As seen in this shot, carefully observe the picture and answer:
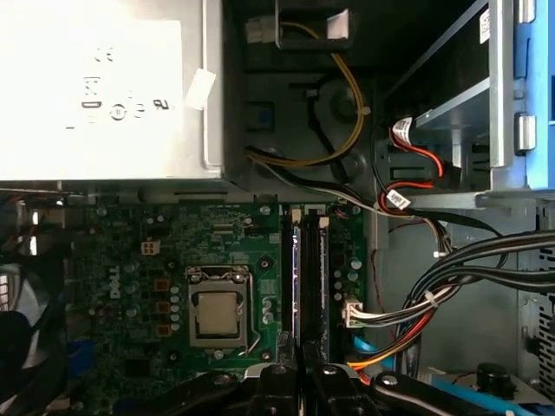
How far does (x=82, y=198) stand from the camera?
0.28 meters

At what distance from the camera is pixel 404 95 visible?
0.755ft

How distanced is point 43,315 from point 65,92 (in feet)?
0.50

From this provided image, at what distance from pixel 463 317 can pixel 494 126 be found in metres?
0.23

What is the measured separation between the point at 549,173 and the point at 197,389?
0.14 meters

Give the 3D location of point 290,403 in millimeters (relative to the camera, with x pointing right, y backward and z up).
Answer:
(3, -84, -47)

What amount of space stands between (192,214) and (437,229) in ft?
0.61

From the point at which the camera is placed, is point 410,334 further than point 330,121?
No

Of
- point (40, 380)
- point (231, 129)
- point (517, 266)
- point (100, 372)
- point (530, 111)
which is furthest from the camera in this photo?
point (517, 266)

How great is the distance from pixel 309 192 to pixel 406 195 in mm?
85

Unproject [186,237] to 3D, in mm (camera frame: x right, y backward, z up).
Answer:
(-72, -276, -20)

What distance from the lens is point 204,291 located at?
0.890ft

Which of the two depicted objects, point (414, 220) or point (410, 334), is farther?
point (414, 220)

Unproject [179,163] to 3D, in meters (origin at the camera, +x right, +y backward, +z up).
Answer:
(-0.038, -0.134, 0.019)

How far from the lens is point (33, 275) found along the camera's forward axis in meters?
0.20

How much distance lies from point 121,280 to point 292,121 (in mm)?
190

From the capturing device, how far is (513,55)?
13.1 centimetres

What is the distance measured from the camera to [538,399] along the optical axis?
10.14 inches

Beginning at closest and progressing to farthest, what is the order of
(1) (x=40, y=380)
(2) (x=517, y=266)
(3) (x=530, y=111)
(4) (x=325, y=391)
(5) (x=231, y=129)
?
(4) (x=325, y=391)
(3) (x=530, y=111)
(5) (x=231, y=129)
(1) (x=40, y=380)
(2) (x=517, y=266)

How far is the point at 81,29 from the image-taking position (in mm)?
133

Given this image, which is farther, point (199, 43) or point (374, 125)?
point (374, 125)

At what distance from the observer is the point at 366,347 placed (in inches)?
9.64

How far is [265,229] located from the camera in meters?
0.28
